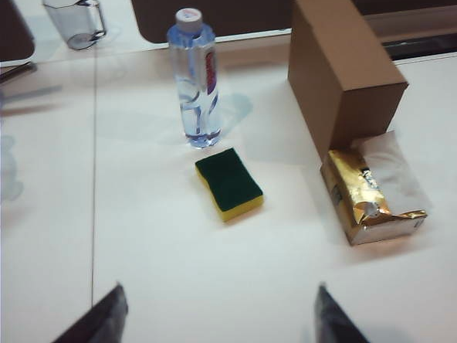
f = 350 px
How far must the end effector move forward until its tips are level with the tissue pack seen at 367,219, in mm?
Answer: 309
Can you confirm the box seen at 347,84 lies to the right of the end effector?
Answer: Yes
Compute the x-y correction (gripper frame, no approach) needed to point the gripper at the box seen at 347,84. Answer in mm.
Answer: 129 to the right, 59 down
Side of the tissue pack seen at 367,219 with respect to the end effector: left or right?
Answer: right
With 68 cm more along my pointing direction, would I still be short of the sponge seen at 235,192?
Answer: No
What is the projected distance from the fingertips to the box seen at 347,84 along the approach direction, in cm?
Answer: 38.5
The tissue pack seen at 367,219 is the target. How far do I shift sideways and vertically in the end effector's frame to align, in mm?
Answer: 159 to the right, 220 down
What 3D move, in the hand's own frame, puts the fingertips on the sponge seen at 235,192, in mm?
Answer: 21 to the left, 219 down, 368 forward
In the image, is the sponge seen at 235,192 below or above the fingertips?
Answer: Above
